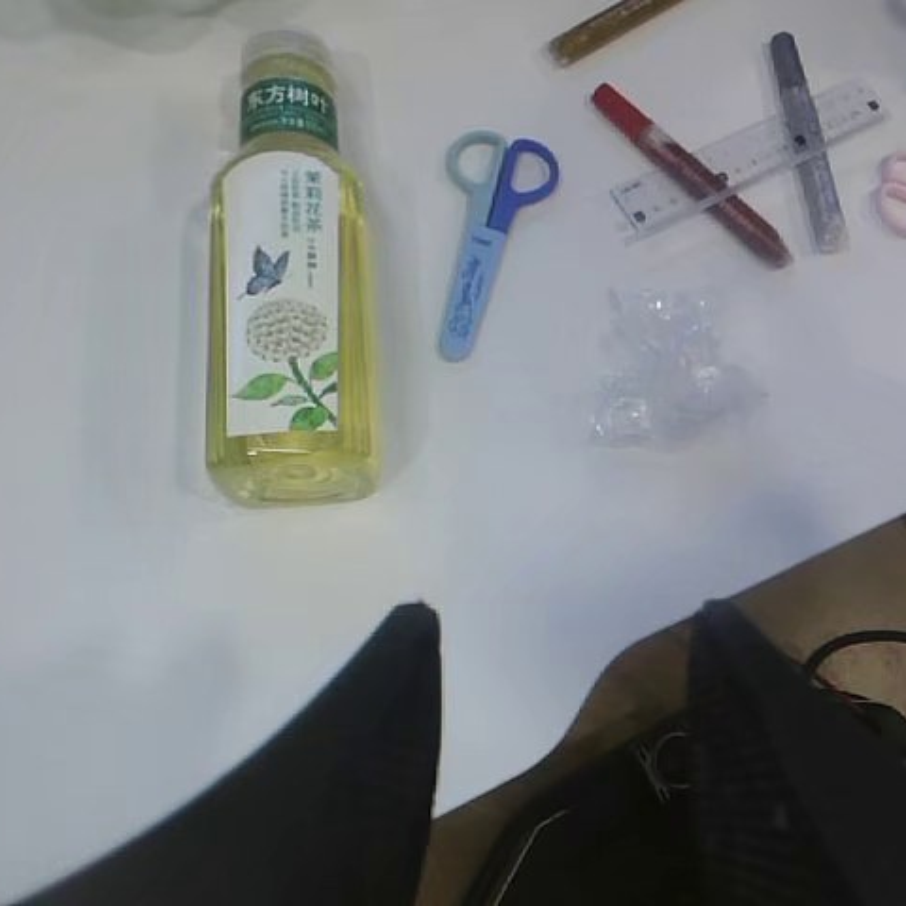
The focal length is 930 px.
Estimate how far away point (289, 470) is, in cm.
34.1
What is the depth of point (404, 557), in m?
0.38
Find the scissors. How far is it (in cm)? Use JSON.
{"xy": [497, 202], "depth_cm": 43.9}
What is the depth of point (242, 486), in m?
0.35
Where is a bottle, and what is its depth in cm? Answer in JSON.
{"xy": [291, 395], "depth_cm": 33.0}
